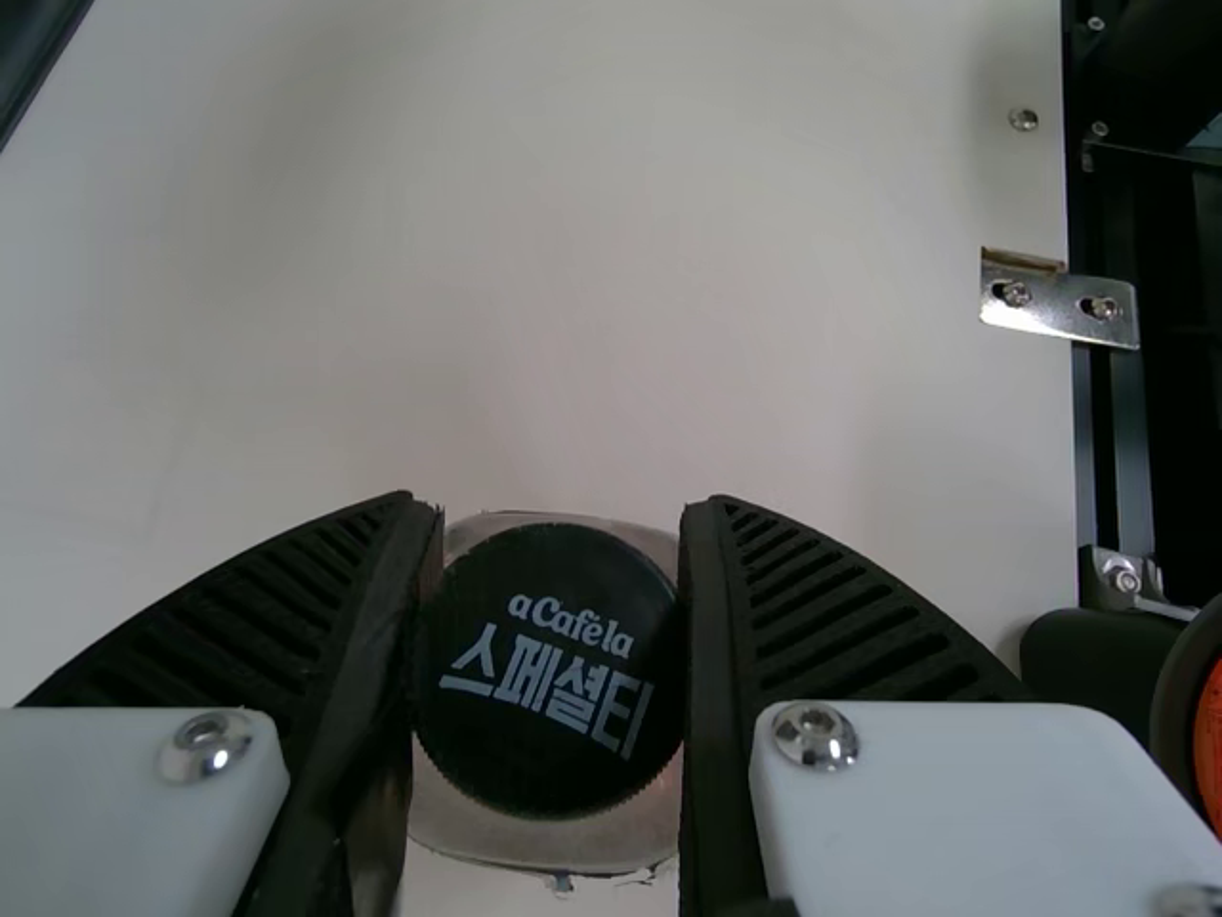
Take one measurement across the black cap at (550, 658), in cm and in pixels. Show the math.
True span ≈ 3.9 cm
Endpoints: (550, 524), (550, 816)
Span in the image = 816 - 524 = 292 px
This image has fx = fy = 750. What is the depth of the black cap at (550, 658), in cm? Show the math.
Distance = focal length * true span / span in the image = 750 * 3.9 / 292 = 10.0 cm
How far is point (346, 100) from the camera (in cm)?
33.7
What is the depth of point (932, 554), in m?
0.281
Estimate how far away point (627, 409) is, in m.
0.293
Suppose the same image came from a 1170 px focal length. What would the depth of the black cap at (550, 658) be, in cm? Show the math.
Distance = focal length * true span / span in the image = 1170 * 3.9 / 292 = 15.6 cm
